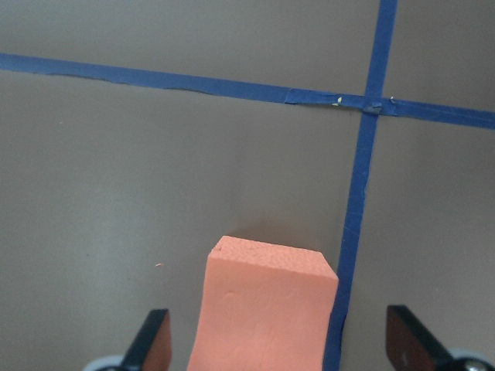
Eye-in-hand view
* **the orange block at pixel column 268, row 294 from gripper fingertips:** 1.4 cm.
